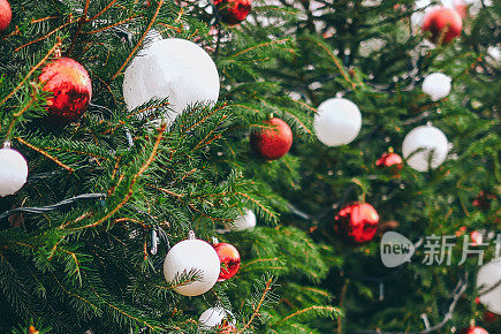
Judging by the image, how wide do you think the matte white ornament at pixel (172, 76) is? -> 15 centimeters
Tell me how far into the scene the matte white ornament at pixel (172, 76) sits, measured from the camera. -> 132 centimeters
